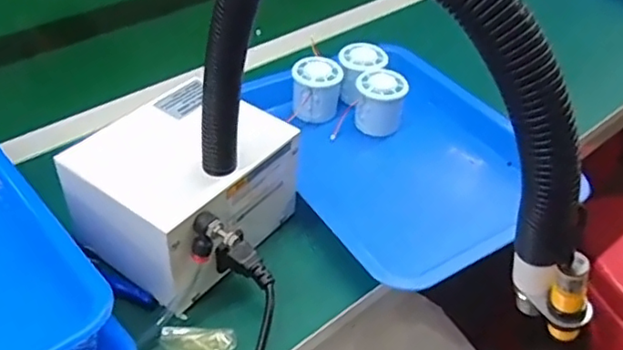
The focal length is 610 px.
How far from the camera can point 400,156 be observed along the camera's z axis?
69.1 centimetres

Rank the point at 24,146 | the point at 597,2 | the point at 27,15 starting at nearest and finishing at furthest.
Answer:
the point at 24,146 < the point at 597,2 < the point at 27,15

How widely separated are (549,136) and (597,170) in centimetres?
141.4

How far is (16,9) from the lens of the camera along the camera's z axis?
1221 mm

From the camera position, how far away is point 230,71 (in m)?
0.423

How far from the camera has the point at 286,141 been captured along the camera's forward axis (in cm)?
51.4

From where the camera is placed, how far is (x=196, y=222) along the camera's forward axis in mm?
453

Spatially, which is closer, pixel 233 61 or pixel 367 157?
pixel 233 61

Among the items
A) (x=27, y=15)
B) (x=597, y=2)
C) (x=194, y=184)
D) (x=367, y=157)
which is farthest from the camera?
(x=27, y=15)

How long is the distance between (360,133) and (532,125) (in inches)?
16.03

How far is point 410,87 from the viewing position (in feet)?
2.224

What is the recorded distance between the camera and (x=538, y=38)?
270 millimetres

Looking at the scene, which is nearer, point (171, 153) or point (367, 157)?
point (171, 153)

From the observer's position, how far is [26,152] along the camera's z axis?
2.004 feet

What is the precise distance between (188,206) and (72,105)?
0.804 meters

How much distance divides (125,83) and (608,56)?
981 mm

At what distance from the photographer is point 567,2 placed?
117.4 centimetres

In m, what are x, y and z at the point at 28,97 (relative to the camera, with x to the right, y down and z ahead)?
(-0.518, -0.143, 1.120)

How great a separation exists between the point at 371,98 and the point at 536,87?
38.5 centimetres

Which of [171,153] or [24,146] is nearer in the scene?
[171,153]

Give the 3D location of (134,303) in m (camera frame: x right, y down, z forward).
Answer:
(-0.145, 0.105, 0.502)

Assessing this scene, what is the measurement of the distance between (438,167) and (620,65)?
2.673ft

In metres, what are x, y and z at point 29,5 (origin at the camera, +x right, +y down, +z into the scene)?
(-0.565, -0.339, 1.225)
